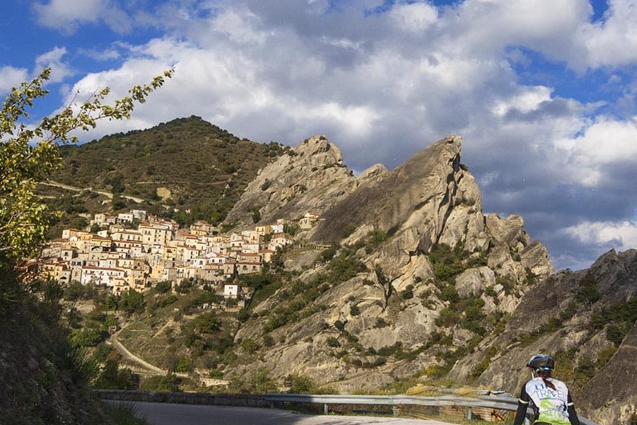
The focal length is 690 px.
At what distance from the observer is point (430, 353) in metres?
59.9

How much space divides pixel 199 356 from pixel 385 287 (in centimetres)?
1958

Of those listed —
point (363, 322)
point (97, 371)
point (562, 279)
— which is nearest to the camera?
point (97, 371)

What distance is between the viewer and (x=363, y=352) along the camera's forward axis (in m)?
62.6

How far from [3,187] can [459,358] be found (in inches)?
1978

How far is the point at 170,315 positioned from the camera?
83035 millimetres

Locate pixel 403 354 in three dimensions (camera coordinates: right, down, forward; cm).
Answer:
(775, 1243, 6182)

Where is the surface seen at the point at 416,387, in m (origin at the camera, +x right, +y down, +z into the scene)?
(4.21, 7.26, 29.37)

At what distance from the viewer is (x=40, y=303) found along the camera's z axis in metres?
14.4

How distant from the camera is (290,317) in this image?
7258 centimetres

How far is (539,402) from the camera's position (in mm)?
6537

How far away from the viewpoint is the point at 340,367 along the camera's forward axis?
60106 millimetres

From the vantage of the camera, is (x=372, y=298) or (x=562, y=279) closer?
(x=562, y=279)

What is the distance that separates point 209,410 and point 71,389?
49.4ft

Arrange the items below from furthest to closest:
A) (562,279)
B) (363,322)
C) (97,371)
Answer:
(363,322) > (562,279) > (97,371)

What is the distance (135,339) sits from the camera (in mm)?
78319

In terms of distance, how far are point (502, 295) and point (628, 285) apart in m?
17.9

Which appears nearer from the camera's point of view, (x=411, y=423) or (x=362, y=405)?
(x=411, y=423)

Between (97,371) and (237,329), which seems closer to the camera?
(97,371)

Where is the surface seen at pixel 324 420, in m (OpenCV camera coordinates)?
(0.29, 6.18, 21.46)

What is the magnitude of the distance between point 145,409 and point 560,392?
21.2 metres

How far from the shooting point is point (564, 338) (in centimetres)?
4564

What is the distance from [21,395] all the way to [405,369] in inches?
2018
